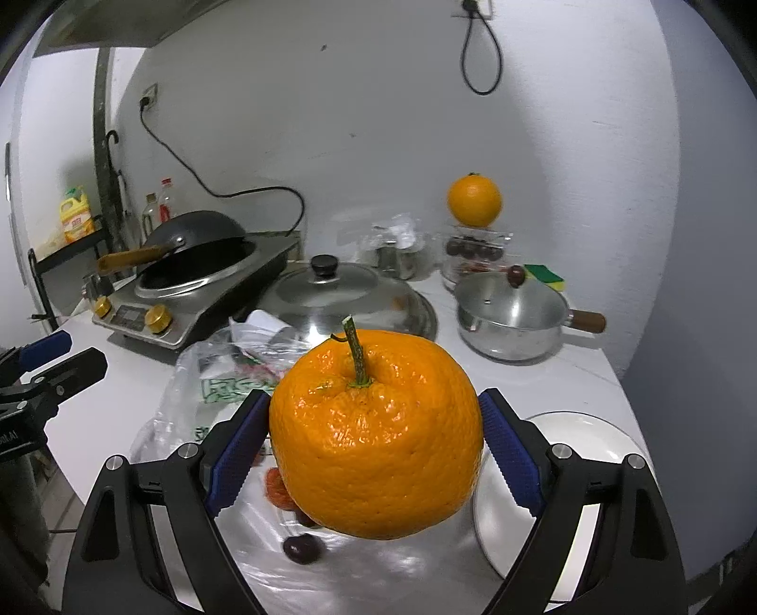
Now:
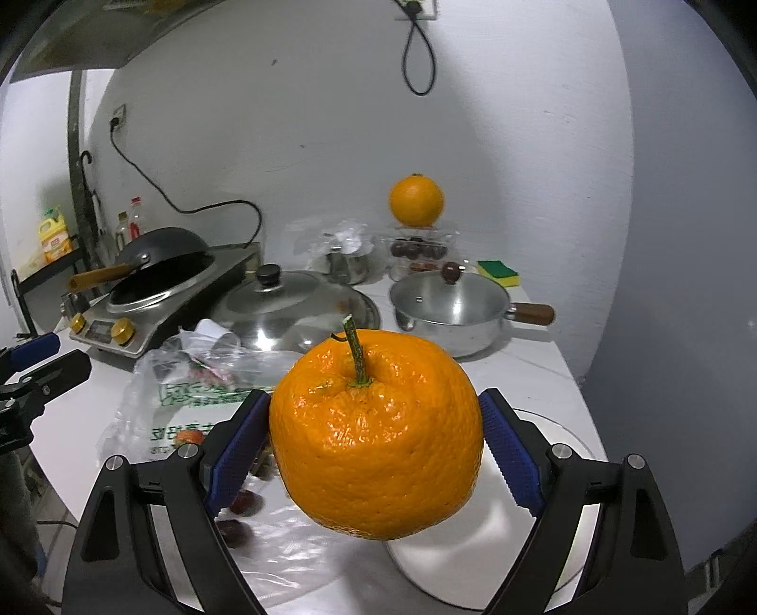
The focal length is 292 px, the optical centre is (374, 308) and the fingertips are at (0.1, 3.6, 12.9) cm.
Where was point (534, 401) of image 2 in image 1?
[590, 407]
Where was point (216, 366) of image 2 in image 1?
[272, 362]
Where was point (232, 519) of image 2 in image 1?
[300, 531]
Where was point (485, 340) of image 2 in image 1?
[546, 345]
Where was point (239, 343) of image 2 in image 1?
[297, 338]
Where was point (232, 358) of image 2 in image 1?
[291, 354]
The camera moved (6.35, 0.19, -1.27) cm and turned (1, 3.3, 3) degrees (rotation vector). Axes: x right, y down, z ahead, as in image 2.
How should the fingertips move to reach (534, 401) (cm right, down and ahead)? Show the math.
Same point in image 1: (590, 407)
Lens distortion: too large to triangulate
Depth: about 29.1 cm
Right of the camera: about 18.7 cm
Down from the camera: about 10.9 cm
From the fingertips = (right, down, depth) - fingertips = (18.7, 10.9, 29.1) - (0.1, 3.6, 12.9) = (18.6, 7.3, 16.2) cm
Would the fingertips close on that exact spot? no
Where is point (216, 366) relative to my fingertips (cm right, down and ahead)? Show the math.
Same point in image 1: (272, 362)
Lens distortion: too large to triangulate
Depth: about 31.4 cm
Right of the camera: about -19.2 cm
Down from the camera: about 7.0 cm
From the fingertips = (right, down, depth) - fingertips = (-19.2, 7.0, 31.4) - (0.1, 3.6, 12.9) = (-19.3, 3.4, 18.5) cm
Would the fingertips close on that exact spot? no
